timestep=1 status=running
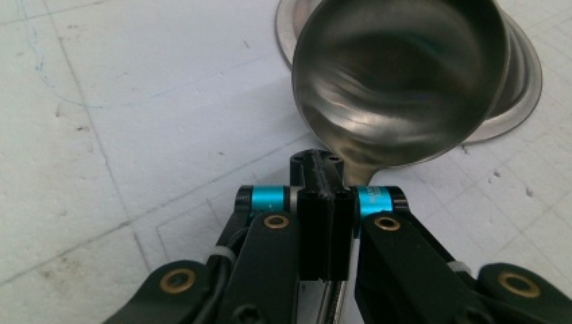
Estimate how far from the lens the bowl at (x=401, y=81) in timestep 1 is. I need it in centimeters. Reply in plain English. I'd say 10.8 cm.
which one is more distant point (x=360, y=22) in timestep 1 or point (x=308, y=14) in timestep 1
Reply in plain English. Point (x=308, y=14) in timestep 1, it's more distant.
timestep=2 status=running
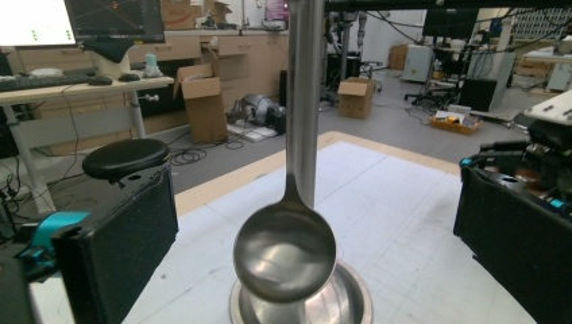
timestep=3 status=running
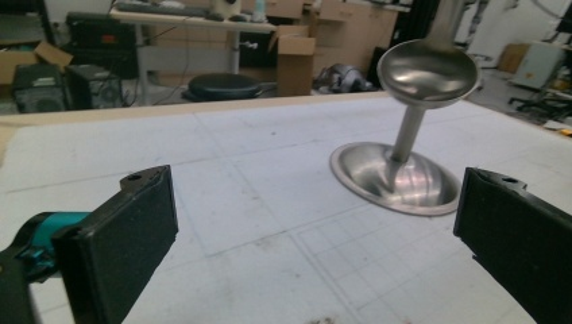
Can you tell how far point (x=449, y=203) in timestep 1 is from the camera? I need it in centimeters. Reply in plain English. It's roughly 11.6 cm from the lens.
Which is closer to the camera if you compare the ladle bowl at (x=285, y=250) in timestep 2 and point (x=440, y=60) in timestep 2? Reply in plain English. the ladle bowl at (x=285, y=250) in timestep 2
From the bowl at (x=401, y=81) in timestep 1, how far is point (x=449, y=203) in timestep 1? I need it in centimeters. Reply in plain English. ~5.2 cm
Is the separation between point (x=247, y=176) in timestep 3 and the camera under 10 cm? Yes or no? no
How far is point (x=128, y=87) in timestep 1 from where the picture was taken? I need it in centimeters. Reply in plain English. Around 13.0 cm.
